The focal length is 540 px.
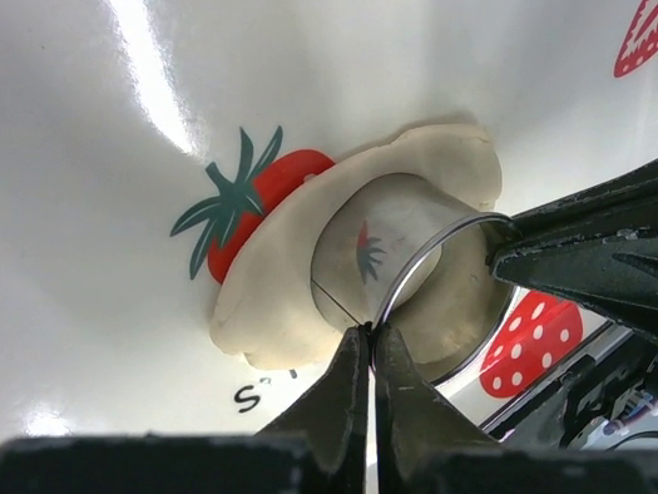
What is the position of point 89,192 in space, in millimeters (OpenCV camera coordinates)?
(-51, -12, 122)

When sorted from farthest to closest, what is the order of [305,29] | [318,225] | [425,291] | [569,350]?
1. [569,350]
2. [425,291]
3. [318,225]
4. [305,29]

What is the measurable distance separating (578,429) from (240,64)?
0.37m

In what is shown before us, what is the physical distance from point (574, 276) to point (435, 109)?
0.07 meters

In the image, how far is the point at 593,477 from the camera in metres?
0.03

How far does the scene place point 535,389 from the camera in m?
0.30

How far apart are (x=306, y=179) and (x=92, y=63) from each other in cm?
5.9

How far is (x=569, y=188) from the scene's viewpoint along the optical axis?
0.746 ft

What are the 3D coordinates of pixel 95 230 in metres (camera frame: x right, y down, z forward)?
(-0.052, -0.004, 0.127)

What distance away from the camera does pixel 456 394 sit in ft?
0.84

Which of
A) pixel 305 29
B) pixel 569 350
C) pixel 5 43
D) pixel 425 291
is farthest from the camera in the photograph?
pixel 569 350

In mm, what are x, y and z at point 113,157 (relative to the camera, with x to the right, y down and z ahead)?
(-46, -19, 121)

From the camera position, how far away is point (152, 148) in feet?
0.41

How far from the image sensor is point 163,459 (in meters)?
0.03

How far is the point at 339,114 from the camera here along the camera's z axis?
147 millimetres

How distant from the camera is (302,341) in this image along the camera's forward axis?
168 millimetres

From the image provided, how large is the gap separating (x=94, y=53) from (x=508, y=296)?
0.424 ft

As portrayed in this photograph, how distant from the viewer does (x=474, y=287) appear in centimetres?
17.3

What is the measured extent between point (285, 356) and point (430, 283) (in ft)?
0.17

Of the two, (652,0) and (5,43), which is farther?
(652,0)

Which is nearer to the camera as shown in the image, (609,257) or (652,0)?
(609,257)

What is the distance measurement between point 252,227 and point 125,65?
0.05 m

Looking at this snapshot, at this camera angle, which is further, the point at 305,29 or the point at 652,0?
the point at 652,0
